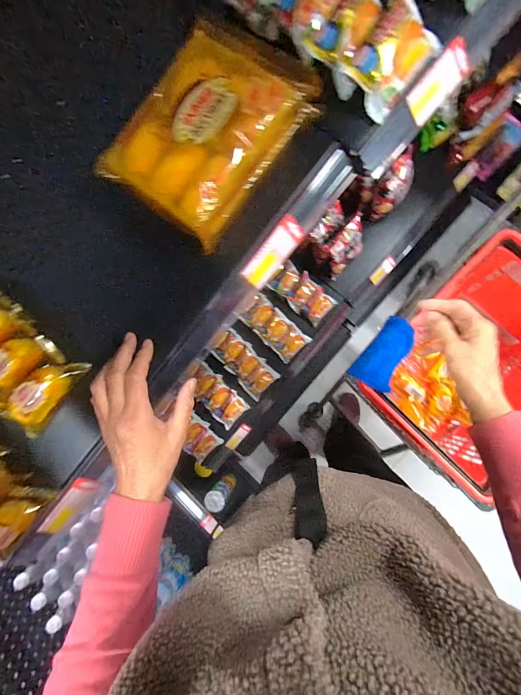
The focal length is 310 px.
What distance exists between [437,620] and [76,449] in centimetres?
40.2

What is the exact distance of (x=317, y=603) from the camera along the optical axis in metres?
0.201

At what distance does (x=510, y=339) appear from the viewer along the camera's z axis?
830 mm

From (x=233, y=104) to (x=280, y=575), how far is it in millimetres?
406

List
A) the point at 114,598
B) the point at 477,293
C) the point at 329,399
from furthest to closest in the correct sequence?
the point at 329,399 > the point at 477,293 > the point at 114,598

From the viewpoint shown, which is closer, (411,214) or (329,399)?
(411,214)

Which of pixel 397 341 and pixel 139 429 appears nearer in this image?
pixel 139 429

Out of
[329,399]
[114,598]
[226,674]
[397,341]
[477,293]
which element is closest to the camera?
[226,674]

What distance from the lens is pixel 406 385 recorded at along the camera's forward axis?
31.17 inches

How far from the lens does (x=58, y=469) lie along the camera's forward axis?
1.290 ft

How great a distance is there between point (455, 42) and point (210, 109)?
31.1 centimetres

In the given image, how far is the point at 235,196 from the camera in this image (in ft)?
1.131

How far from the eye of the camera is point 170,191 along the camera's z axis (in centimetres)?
32.3

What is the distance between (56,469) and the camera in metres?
0.393

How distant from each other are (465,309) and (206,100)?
37.5 cm

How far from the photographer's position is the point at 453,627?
0.186m

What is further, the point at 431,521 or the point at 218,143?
the point at 431,521

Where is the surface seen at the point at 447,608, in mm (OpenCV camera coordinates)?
(115, 161, 191)

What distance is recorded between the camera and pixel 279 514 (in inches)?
14.82

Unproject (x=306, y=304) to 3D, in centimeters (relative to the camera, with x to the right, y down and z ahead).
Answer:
(13.3, -12.6, 89.7)

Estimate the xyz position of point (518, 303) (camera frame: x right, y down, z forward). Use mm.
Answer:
(663, -113, 798)

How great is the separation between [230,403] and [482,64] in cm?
102.3

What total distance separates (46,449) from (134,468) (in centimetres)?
15.9
